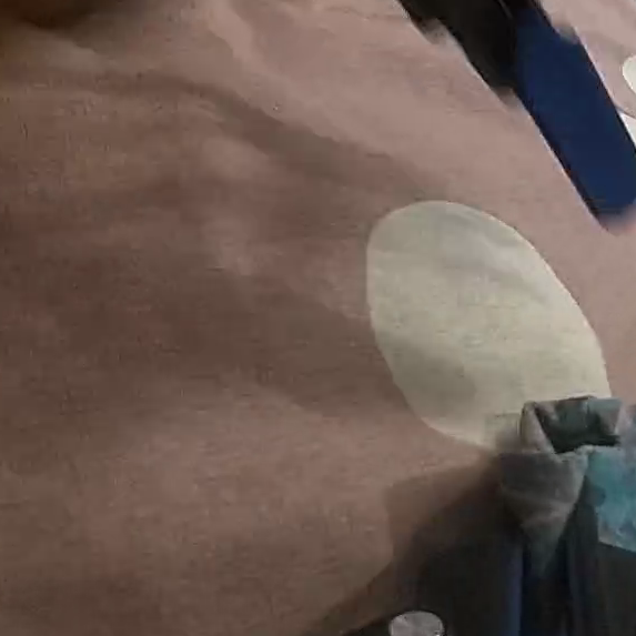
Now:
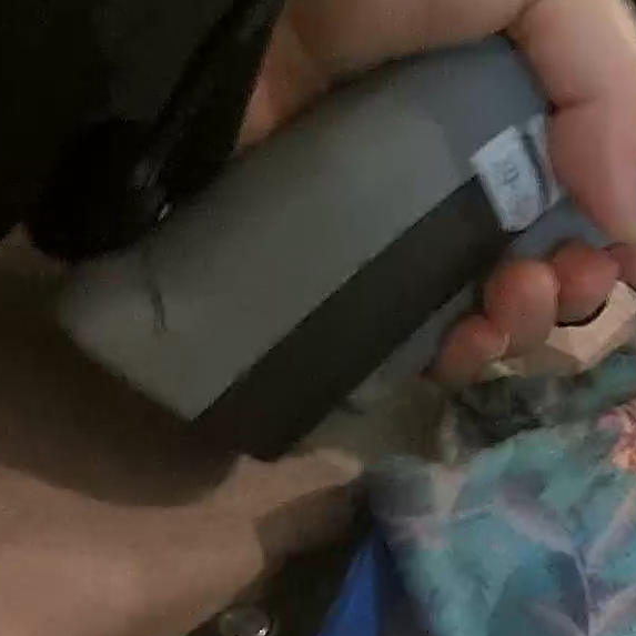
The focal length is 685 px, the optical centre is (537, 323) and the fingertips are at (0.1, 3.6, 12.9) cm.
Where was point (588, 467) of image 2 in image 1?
out of view
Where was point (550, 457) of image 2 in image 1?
[615, 474]
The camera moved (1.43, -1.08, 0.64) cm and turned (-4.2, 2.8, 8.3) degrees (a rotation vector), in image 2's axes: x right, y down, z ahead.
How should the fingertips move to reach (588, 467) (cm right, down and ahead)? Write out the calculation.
Match in image 1: out of view, so can't triangulate
Depth by eye ≈ 12.5 cm
Right of the camera = (x − centre x) × depth ÷ focal length = (588 − 537) × 12.5 ÷ 685 = 0.9 cm
Down from the camera = (y − centre y) × depth ÷ focal length = (467 − 323) × 12.5 ÷ 685 = 2.6 cm
Offset = (right, down, depth) − fingertips = (0.9, 2.6, 12.5) − (0.1, 3.6, 12.9) = (0.8, -1.0, -0.4) cm
Between the fingers? maybe
